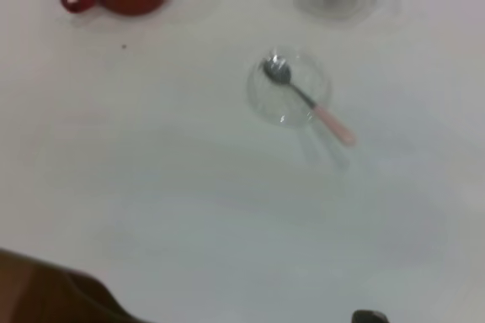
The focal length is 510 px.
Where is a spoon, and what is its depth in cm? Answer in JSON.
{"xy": [275, 67], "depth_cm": 53.6}
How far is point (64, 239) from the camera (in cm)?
46.2
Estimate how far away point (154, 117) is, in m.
0.510
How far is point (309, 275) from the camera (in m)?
0.456
